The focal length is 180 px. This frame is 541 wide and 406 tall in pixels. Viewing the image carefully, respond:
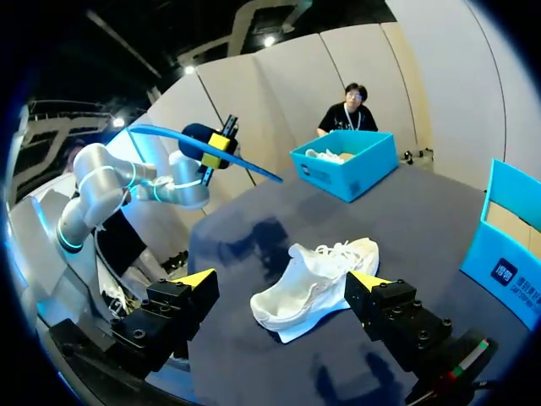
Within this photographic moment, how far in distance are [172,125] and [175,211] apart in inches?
39.71

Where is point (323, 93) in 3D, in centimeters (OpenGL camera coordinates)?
(46.8, 129.7, -168.0)

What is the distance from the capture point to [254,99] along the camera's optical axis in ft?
5.194

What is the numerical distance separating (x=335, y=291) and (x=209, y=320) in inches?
13.97

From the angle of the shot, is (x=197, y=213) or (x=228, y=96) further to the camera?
(x=197, y=213)

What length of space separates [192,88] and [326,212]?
65.41 inches

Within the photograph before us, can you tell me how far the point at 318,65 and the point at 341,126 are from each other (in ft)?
2.721

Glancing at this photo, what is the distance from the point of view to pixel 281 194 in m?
0.814

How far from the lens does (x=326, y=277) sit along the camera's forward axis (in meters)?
0.264

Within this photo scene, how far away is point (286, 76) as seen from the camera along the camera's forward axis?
159.5 centimetres

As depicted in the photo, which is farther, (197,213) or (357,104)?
(197,213)

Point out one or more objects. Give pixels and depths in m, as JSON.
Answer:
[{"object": "shoe", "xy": [317, 283], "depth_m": 0.257}]

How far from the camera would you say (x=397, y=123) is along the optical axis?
1733 millimetres

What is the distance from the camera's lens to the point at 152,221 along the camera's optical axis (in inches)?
71.81

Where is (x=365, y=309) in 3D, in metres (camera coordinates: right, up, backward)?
(0.045, -0.054, -0.077)

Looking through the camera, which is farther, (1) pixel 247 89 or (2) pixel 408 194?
(1) pixel 247 89

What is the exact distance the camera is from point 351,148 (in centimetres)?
82.7

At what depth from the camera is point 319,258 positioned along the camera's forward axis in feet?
0.871
